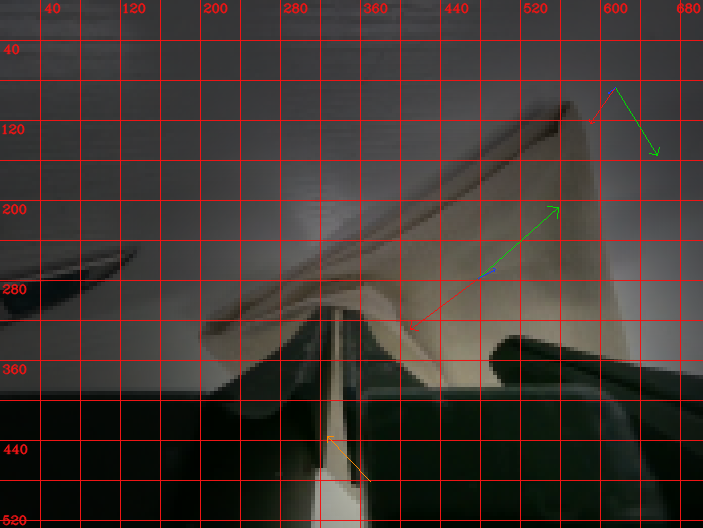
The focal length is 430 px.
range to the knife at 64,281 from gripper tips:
95 mm
